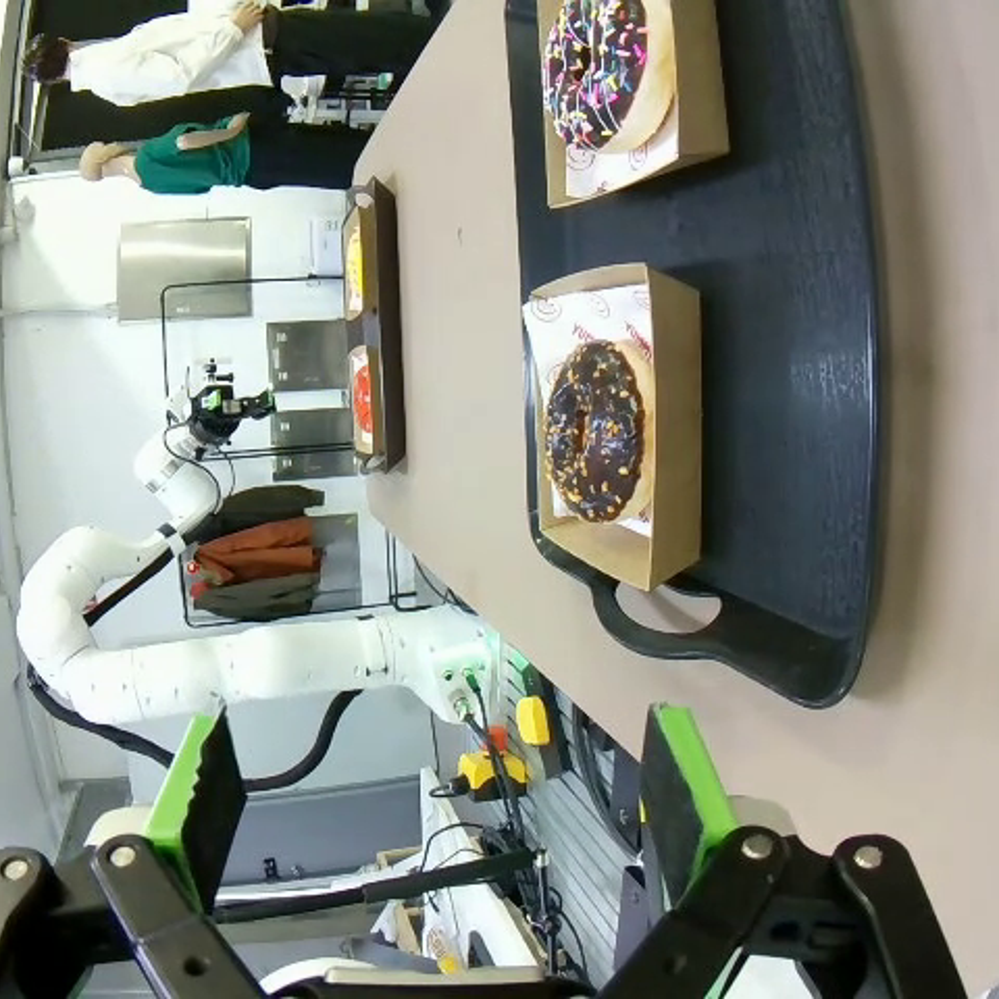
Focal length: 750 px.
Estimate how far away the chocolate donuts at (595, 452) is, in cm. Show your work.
True size ≈ 9.2 cm
Opposite edges: (595, 340), (595, 521)
Size in the image = 521 - 340 = 181 px
Distance = focal length × true size / size in the image = 750 × 9.2 / 181 = 38.1 cm
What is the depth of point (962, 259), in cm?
18.1
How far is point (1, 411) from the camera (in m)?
4.079
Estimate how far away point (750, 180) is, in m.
0.271
